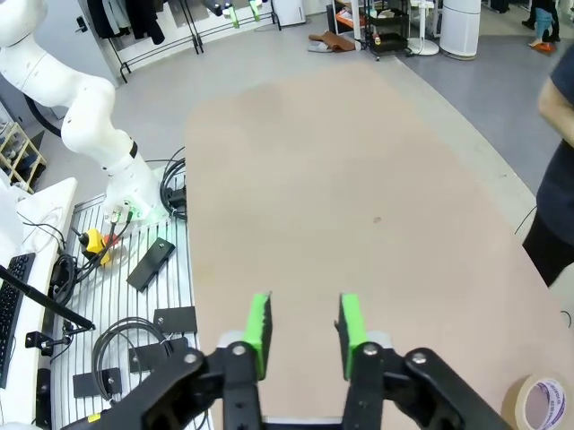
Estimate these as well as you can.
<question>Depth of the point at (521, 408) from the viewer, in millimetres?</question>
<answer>around 292 millimetres</answer>
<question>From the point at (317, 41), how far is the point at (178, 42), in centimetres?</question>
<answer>around 171.1 centimetres</answer>
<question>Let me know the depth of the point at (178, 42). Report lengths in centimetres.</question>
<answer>around 335.5 centimetres</answer>
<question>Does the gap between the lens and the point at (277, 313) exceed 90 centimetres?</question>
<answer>nope</answer>
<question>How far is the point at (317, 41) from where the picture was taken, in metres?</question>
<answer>around 3.022 metres</answer>
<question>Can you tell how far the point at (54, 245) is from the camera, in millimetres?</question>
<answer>around 806 millimetres</answer>
